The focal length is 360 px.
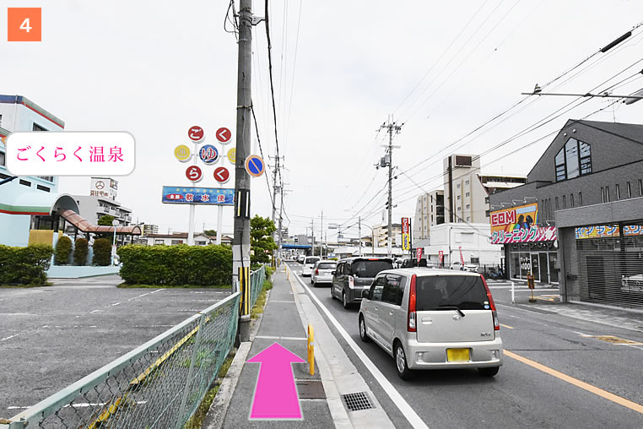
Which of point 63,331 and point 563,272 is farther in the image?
point 563,272

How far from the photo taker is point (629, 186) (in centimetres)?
2209

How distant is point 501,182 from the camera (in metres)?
74.0

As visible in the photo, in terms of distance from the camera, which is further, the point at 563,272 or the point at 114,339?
the point at 563,272

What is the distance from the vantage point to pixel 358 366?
255 inches

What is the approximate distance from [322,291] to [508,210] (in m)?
17.7

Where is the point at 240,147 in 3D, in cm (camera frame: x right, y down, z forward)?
(-181, -149, 808)

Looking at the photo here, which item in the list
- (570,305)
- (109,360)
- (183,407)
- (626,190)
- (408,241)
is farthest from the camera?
(408,241)

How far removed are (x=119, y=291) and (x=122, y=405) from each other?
17.6 meters

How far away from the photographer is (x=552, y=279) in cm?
2678

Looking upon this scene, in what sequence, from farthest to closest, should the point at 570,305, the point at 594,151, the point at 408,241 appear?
the point at 408,241 → the point at 594,151 → the point at 570,305

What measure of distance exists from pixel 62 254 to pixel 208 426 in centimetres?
3025

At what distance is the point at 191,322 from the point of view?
12.5 feet

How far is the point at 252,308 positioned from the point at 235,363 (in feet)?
19.3

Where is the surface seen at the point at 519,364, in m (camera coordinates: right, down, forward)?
(3.59, 2.72, 6.61)

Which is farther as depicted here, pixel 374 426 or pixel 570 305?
pixel 570 305

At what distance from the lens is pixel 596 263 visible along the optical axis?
15.2 metres

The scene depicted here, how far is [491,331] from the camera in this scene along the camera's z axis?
18.4 ft

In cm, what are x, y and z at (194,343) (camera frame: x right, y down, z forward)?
(-134, 136, 386)

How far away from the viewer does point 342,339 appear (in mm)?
8664

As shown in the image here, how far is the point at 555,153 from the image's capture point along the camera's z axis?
1158 inches

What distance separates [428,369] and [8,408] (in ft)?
18.5

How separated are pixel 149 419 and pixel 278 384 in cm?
282
